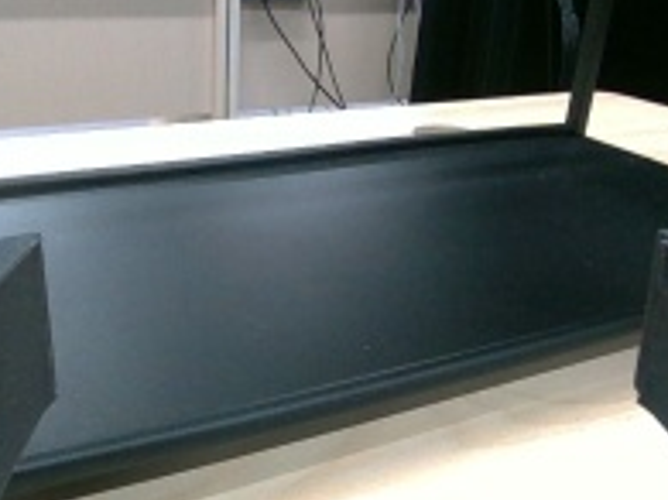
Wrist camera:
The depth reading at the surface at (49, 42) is 1.39m.
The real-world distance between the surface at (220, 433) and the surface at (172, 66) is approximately 1.46m.
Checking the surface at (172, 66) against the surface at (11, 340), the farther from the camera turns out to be the surface at (172, 66).
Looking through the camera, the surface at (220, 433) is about 0.17m away.
